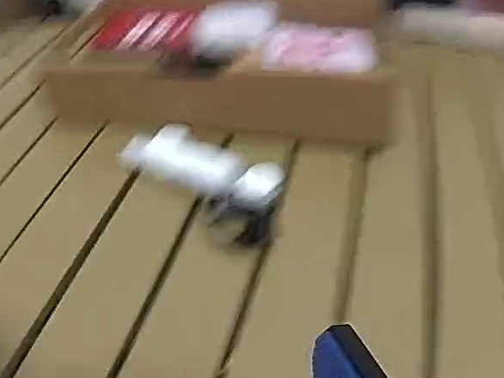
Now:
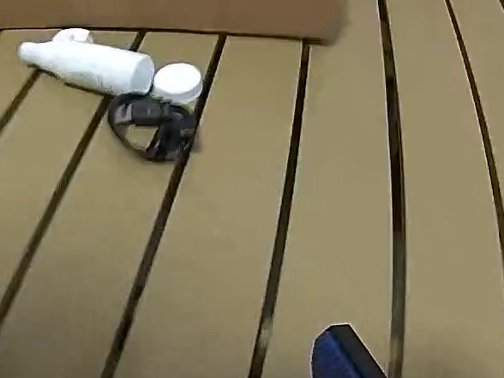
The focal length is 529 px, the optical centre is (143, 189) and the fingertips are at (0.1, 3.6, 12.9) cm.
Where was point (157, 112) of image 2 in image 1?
[243, 210]
